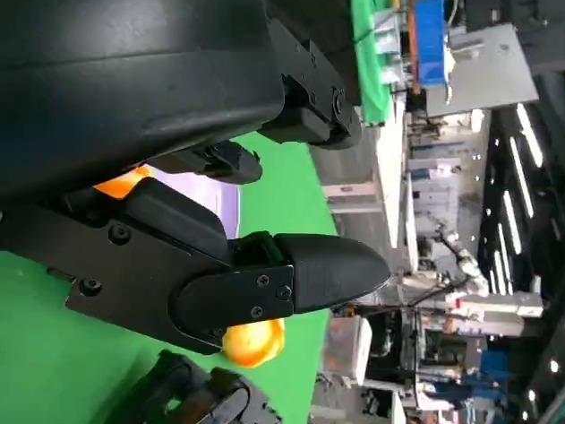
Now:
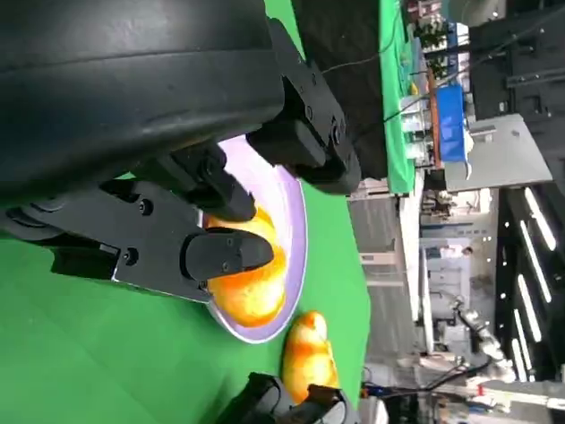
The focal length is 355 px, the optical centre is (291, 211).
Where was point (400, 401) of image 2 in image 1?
[385, 316]
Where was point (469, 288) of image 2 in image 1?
[457, 206]
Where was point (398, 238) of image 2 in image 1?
[375, 169]
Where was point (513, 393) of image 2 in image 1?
[487, 304]
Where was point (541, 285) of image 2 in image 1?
[525, 200]
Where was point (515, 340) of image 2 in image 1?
[497, 252]
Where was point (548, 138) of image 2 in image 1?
[542, 50]
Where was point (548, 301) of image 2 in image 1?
[530, 215]
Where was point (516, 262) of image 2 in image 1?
[503, 179]
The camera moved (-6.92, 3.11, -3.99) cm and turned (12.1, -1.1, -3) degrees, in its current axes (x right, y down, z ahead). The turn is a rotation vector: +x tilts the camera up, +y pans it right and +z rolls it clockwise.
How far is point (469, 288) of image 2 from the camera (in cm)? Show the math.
In image 1: (457, 206)
Lens distortion: small
With the camera's turn undone = (457, 206) rotated by (-12.1, 1.1, 3) degrees = (467, 291)
Disparity in y = 291 − 288 = 3 px, too small to triangulate
Depth ≈ 462.0 cm
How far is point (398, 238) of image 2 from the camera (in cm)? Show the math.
In image 1: (375, 169)
Lens distortion: small
With the camera's turn undone = (375, 169) rotated by (-12.1, 1.1, 3) degrees = (382, 249)
Disparity in x = 382 − 398 = -16 px
Pixels from centre = 382 − 291 = 91 px
Depth = (focal length × move right − pixels from centre × move ahead) ÷ disparity = (355 × (-6.92) − 91 × (-3.99)) ÷ (-16) = (-2456.6 − (-363.09)) ÷ (-16) = -2093.51 ÷ (-16) = 130.8 cm
